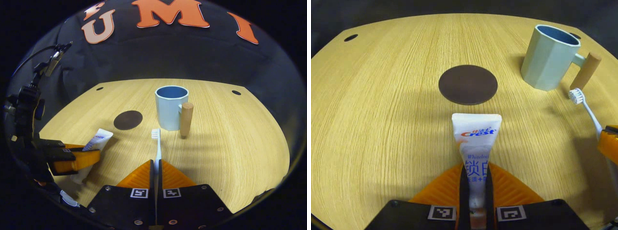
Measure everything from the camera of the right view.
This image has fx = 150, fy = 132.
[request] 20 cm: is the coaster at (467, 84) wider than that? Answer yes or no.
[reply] no
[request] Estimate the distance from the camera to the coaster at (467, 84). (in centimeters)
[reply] 22.7 cm
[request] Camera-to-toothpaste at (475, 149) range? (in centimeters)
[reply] 13.3 cm
